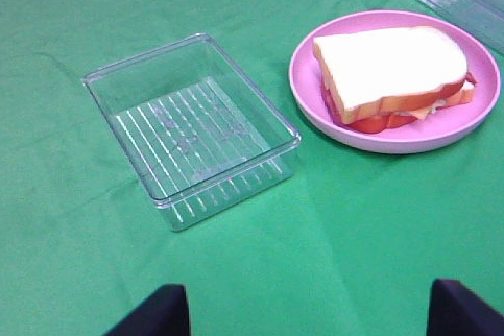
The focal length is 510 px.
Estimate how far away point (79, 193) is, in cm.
46.3
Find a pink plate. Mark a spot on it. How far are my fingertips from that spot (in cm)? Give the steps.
Where the fingertips would meet: pixel (305, 318), depth ≈ 12.1 cm
Pink plate: pixel (448, 124), depth ≈ 50.5 cm
Ahead = object depth - fingertip depth = 50.5 - 12.1 = 38.4 cm
Right of the fingertips ≈ 13.9 cm
Down from the fingertips ≈ -8.9 cm
Straight-line distance = √(ahead² + right² + down²) = √(38.4² + 13.9² + (-8.9)²) = 41.8 cm
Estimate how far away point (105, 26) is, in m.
0.635
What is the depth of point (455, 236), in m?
0.428
